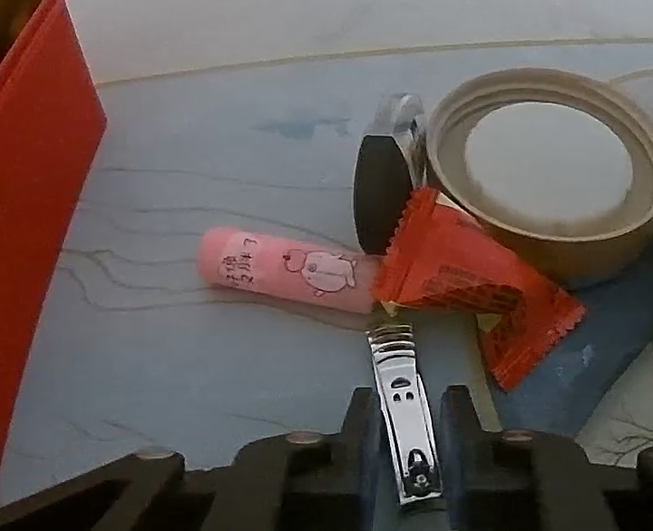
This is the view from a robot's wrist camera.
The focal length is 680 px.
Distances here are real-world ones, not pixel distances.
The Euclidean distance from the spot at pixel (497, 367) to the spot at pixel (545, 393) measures 1.5 cm.
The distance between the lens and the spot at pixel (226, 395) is 18.1 cm.
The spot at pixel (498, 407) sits 17.1 cm from the camera.
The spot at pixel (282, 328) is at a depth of 19.2 cm.
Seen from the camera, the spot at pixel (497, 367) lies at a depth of 17.3 cm.
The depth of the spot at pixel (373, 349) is 17.9 cm.
